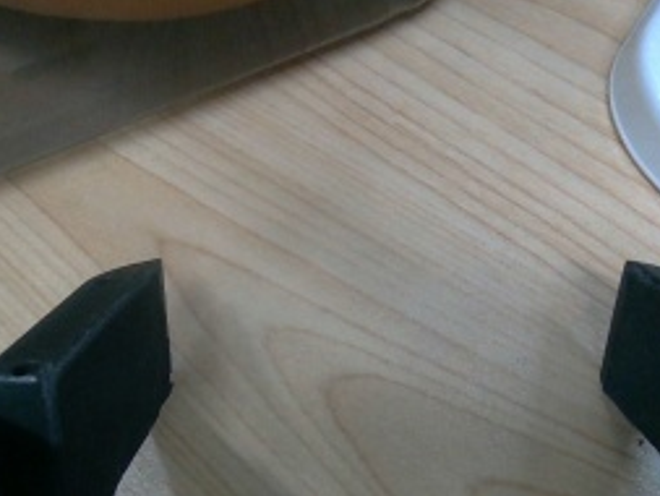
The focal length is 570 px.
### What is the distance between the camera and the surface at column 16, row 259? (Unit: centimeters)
Around 11.6 centimetres.

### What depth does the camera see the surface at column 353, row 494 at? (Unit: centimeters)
Around 9.1 centimetres.

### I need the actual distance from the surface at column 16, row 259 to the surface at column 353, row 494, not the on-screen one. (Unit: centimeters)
Around 8.2 centimetres.

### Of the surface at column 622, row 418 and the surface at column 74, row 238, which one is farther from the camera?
The surface at column 74, row 238.

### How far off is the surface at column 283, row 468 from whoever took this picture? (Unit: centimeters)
Around 9.4 centimetres.

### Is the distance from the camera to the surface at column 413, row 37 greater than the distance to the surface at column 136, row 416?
Yep.

